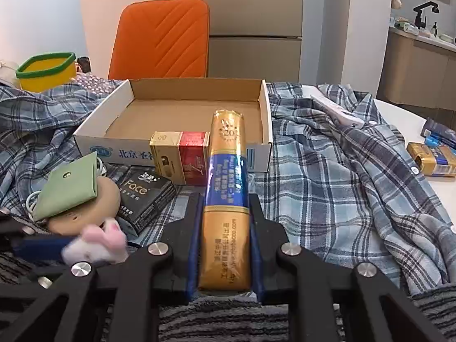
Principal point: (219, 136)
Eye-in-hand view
Operator: Tell me the coordinates of the green pouch in the camera's frame of reference, where the axes are x right, y down, z forward, in centimetres.
Robot: -14.1, 4.8, 20.6
